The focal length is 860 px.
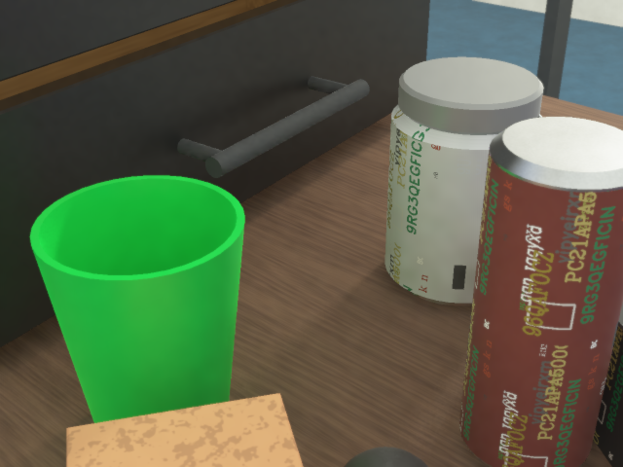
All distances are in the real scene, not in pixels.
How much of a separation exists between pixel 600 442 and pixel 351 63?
29.5 cm

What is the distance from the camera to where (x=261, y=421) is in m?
0.28

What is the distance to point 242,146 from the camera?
429 millimetres

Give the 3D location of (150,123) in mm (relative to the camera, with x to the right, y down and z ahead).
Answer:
(-78, -54, 417)

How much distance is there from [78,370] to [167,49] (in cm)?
16.6

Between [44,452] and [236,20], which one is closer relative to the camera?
[44,452]

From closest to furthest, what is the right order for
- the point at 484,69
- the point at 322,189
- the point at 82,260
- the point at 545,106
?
the point at 82,260 → the point at 484,69 → the point at 322,189 → the point at 545,106

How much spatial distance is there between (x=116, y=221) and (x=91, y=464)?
0.380 feet

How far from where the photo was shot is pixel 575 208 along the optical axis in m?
0.27

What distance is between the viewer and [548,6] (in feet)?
6.99

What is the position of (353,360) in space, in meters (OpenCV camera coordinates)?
(0.020, 0.059, 0.401)

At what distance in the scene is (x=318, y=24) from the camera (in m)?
0.51

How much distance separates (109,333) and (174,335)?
0.074ft

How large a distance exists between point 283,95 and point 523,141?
235 millimetres

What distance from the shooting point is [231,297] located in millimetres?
320

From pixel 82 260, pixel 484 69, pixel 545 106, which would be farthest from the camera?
pixel 545 106

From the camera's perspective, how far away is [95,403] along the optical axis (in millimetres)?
332

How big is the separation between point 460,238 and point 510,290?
0.12 meters

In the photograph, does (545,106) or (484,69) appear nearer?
(484,69)

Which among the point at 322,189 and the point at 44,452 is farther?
the point at 322,189

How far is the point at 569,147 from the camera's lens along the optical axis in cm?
28.5

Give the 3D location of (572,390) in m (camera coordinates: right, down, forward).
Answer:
(0.094, 0.057, 0.309)

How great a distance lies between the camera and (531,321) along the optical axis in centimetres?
29.6
